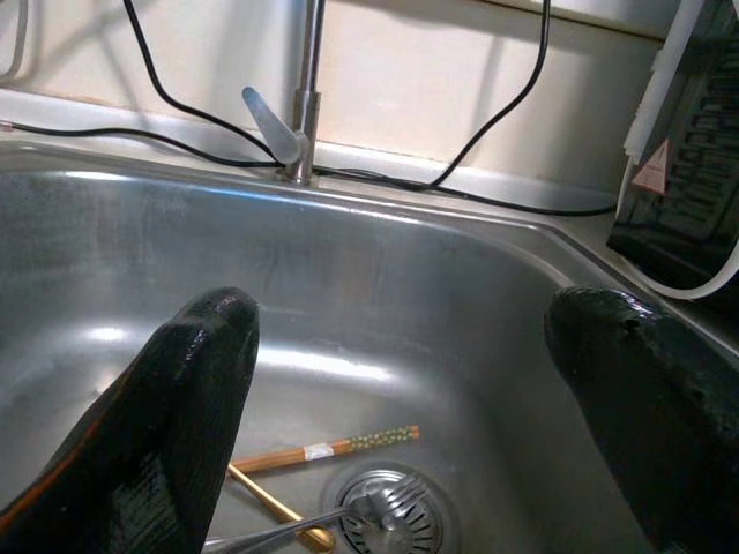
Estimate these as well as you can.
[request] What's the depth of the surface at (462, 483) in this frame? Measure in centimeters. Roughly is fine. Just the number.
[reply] 37
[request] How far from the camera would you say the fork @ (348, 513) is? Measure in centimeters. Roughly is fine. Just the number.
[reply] 33
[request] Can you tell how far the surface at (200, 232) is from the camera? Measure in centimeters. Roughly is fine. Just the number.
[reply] 39
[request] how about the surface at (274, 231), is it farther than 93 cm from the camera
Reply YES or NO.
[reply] NO
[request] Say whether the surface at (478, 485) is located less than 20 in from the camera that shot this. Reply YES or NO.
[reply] YES
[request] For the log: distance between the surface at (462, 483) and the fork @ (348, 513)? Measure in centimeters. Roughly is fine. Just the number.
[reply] 10
